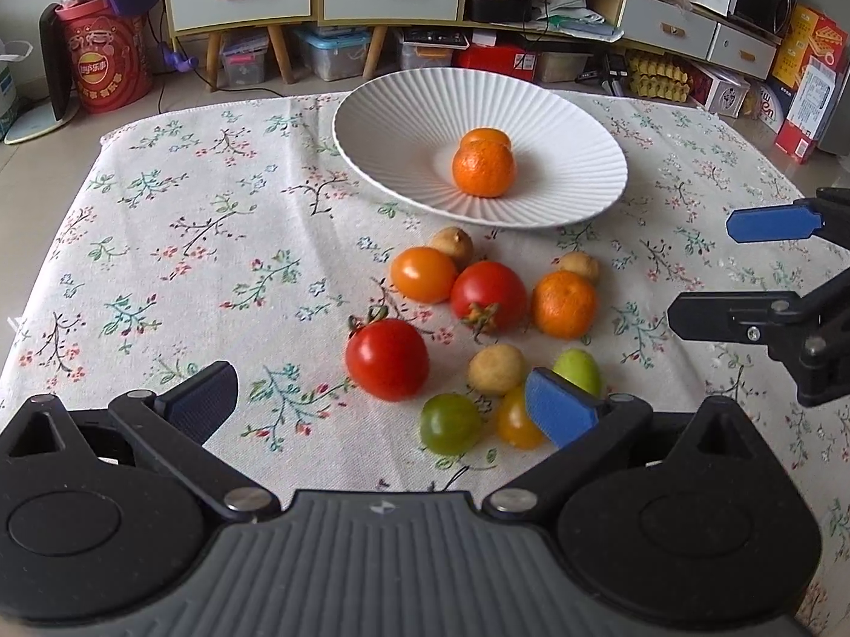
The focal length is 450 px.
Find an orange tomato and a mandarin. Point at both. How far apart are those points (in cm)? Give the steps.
Orange tomato: pixel (423, 274), depth ≈ 23.0 cm
Mandarin: pixel (563, 305), depth ≈ 21.2 cm
Offset across the image ≈ 7.1 cm
Depth offset = 23.0 - 21.2 = 1.8 cm
Total distance = √(offset across the image² + depth offset²) = √(7.1² + 1.8²) = 7.3 cm
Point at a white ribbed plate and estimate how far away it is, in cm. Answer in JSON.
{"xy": [384, 123], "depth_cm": 32.4}
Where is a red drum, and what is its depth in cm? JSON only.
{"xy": [108, 63], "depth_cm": 97.9}
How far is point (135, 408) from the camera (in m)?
0.085
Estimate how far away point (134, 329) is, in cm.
21.9
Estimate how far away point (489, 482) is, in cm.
17.5
